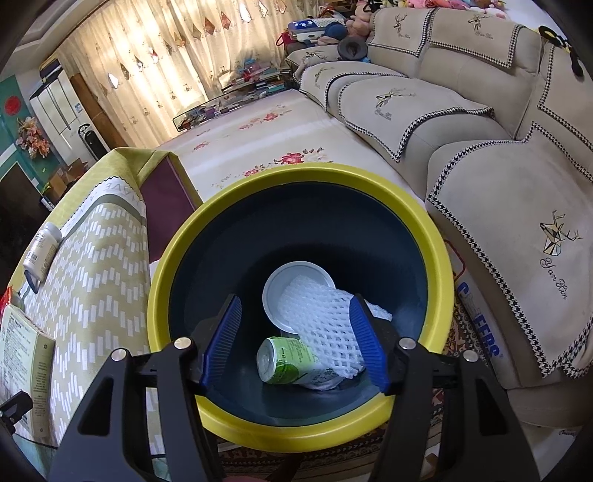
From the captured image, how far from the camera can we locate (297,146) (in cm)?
115.1

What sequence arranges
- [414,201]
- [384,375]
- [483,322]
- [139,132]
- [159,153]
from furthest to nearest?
[139,132] → [483,322] → [159,153] → [414,201] → [384,375]

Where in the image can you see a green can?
[285,360]

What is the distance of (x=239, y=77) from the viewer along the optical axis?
1.97 m

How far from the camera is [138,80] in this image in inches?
62.46

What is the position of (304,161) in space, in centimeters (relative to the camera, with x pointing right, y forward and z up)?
(4.6, 104.1, 38.9)

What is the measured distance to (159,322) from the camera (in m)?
0.15

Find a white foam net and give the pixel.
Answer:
(326, 326)

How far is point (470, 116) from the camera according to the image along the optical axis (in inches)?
21.93

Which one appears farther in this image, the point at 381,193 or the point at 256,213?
the point at 256,213

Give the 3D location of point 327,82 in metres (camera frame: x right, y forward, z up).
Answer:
(0.194, 1.103, 0.954)

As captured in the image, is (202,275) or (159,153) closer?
(202,275)

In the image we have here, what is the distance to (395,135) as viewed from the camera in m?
0.68

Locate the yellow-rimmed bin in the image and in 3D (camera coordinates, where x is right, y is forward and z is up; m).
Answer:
(297,174), at (0.002, 0.215, 0.066)

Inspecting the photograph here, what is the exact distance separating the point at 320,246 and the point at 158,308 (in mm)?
177

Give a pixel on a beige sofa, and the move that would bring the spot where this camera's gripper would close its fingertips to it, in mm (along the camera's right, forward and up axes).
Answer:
(482,167), offset (489, 290, 234)

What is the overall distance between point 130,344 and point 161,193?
387 mm

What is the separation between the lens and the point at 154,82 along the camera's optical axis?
171.3 centimetres

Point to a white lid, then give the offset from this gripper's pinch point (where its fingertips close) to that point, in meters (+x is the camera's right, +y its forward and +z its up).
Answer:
(277, 290), offset (-0.021, 0.134, -0.019)

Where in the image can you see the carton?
(22, 356)

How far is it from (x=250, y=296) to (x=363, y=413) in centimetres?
19.7

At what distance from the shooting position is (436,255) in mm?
127

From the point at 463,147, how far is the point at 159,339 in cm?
77.7
